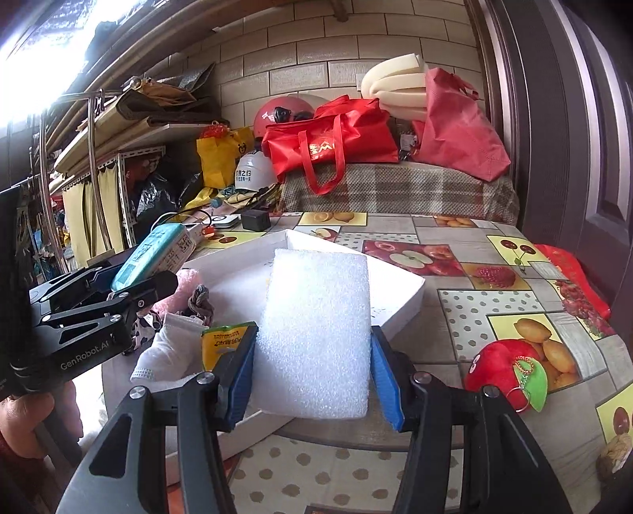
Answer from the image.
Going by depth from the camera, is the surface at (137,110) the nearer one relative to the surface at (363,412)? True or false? false
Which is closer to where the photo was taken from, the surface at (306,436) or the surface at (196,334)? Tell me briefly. The surface at (306,436) is in front.
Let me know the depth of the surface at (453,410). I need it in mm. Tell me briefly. It's roughly 60 millimetres from the lens.
